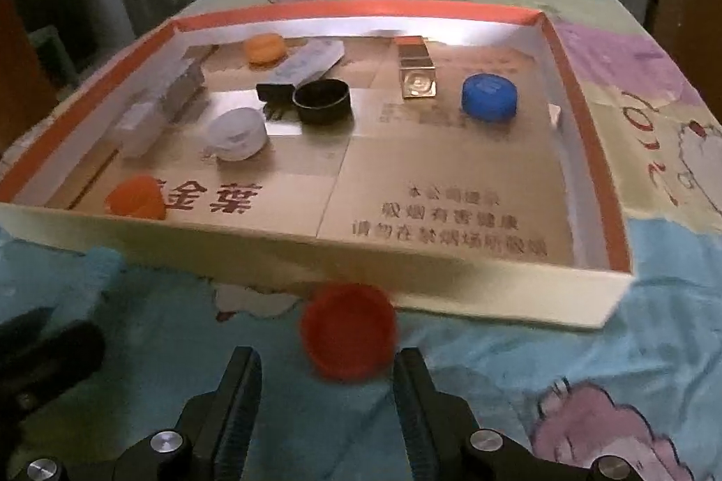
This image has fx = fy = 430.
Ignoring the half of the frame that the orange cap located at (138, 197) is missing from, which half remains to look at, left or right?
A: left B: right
A: left
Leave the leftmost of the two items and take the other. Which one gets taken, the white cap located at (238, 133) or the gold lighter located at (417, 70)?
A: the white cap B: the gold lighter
B: the gold lighter
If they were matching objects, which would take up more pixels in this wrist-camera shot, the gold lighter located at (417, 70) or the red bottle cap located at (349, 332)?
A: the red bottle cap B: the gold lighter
A: the red bottle cap
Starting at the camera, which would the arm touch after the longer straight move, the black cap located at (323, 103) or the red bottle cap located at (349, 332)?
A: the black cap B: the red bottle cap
A: the black cap
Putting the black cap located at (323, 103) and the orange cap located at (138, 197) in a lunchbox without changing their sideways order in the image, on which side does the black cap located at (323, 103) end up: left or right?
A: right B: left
A: right
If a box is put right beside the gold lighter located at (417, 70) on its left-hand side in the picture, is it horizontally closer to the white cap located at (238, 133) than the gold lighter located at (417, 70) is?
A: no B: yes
B: yes
